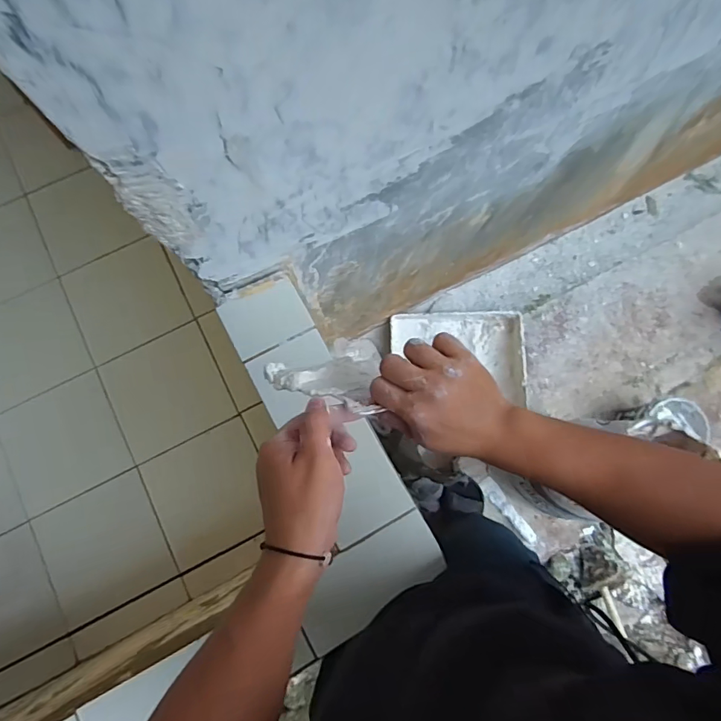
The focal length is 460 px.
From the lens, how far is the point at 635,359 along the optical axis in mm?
1287

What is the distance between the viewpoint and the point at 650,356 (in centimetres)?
128.3

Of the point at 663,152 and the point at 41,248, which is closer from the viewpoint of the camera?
the point at 663,152

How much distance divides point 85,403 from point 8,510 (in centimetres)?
33.1

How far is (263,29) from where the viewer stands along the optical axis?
0.371 m

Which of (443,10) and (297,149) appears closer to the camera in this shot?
(443,10)

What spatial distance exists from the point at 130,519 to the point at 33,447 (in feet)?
1.091

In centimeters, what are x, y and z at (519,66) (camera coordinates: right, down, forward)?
(19.7, -36.2, 56.4)

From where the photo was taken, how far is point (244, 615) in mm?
280

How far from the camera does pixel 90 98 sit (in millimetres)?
361

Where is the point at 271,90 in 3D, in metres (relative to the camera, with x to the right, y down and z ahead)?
(-0.081, -0.247, 0.427)

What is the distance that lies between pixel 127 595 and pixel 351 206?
3.755 ft

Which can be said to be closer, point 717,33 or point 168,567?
point 717,33

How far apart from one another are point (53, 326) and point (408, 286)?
1.055 meters

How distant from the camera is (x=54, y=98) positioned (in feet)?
1.151

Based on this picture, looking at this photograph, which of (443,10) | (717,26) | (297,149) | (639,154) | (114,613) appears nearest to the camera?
(443,10)

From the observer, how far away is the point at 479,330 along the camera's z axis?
4.131 feet

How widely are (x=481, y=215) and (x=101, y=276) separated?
45.99 inches

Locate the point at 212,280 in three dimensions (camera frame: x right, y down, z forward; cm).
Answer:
(-21.2, -11.5, 66.8)

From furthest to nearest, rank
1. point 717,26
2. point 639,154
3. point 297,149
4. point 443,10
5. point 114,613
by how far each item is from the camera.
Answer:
point 114,613
point 639,154
point 717,26
point 297,149
point 443,10

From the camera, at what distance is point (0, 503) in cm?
123.4

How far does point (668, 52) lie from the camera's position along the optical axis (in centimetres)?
69.9

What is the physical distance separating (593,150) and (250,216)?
73.8 cm
